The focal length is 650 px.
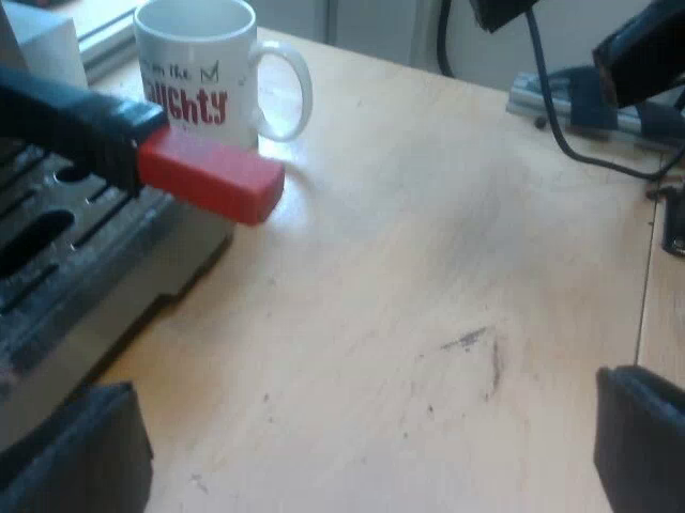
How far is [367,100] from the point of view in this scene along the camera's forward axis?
0.563 meters

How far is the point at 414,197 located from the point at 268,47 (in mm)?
143

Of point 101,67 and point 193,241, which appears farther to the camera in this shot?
point 101,67

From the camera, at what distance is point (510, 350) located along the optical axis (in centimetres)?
36.8

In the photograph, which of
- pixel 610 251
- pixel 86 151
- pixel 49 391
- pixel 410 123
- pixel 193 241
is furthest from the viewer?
pixel 410 123

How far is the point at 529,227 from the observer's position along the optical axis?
45.3 centimetres

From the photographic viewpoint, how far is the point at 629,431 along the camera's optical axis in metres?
0.106

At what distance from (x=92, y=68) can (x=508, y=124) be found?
355 mm

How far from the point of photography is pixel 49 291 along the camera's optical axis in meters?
0.296

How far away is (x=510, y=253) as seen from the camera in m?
0.430

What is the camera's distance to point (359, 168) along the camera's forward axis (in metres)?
0.487

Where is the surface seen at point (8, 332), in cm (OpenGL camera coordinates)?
(-14.5, -2.5, -27.6)

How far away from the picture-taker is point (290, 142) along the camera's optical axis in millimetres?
506

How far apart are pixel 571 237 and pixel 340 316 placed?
18.0 cm

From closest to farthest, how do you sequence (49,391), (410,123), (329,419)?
(49,391) → (329,419) → (410,123)

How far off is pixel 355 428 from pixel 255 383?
0.057 metres

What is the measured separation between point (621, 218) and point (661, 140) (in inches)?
4.87

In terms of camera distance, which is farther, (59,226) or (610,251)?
(610,251)

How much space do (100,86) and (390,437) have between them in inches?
15.72

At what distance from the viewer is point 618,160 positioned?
1.727ft

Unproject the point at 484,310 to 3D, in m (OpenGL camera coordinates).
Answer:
(0.080, -0.023, -0.390)

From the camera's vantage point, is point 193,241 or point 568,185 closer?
point 193,241

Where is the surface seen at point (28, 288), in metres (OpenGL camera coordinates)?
(-0.146, -0.007, -0.296)
